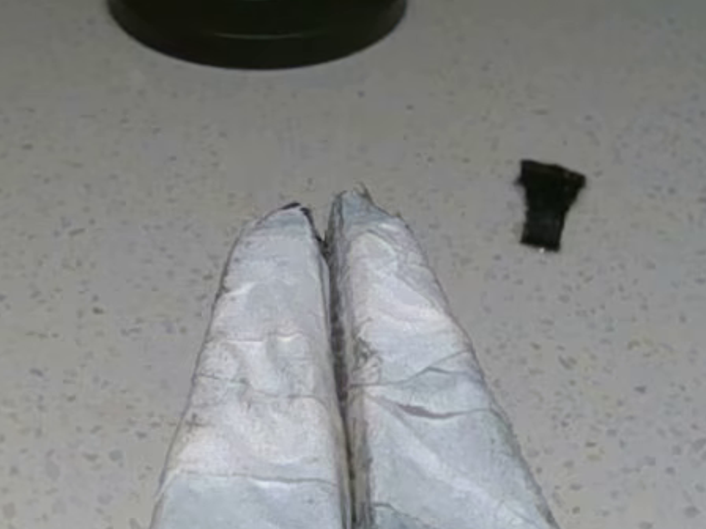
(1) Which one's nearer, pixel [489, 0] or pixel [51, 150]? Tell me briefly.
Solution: Pixel [51, 150] is closer to the camera.
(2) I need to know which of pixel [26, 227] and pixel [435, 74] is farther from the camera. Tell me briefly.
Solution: Pixel [435, 74] is deeper.
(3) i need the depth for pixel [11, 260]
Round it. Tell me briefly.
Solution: I'd say 34 cm.
